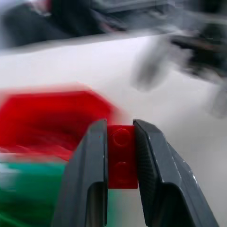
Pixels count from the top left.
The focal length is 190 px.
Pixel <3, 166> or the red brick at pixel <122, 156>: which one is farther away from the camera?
pixel <3, 166>
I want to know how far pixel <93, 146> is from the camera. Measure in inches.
2.7in
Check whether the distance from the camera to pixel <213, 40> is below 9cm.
nope
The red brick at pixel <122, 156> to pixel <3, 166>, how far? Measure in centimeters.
14.2cm
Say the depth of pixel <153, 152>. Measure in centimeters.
6.6cm
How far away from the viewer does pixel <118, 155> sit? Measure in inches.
3.4in
